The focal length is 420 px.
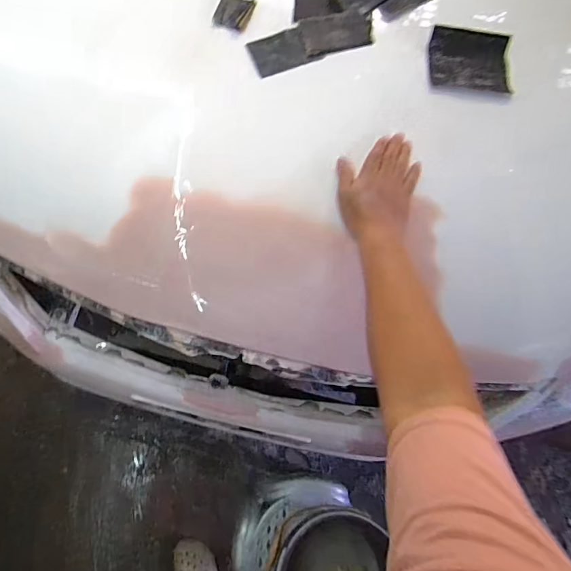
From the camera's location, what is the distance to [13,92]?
609 mm

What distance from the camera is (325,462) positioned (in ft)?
4.69

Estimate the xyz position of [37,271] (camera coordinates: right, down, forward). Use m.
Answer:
(-0.408, -0.024, 0.647)

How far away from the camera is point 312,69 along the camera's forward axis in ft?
2.21

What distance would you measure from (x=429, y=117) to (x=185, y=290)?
48.4 cm

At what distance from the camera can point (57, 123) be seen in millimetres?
612

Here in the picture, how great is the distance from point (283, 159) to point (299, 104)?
0.10 meters

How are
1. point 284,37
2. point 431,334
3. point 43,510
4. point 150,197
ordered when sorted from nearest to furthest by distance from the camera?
1. point 431,334
2. point 150,197
3. point 284,37
4. point 43,510

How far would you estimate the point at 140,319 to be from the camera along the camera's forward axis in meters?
0.65

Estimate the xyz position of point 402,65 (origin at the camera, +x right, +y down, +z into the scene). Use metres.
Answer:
(0.195, -0.372, 0.697)

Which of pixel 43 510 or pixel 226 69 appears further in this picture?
pixel 43 510

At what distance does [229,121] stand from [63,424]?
1.21 m

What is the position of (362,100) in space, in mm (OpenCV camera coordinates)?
(124, -304, 677)

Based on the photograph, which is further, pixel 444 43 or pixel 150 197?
pixel 444 43

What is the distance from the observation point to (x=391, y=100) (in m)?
0.68

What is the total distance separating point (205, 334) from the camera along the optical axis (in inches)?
26.17

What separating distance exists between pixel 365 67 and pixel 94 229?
52.0 centimetres

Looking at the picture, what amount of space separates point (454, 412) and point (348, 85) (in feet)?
1.71

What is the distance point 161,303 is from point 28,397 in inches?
41.85

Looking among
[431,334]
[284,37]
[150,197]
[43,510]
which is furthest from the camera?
[43,510]

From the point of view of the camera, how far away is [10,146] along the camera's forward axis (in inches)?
24.19

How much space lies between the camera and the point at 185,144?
63.6 centimetres
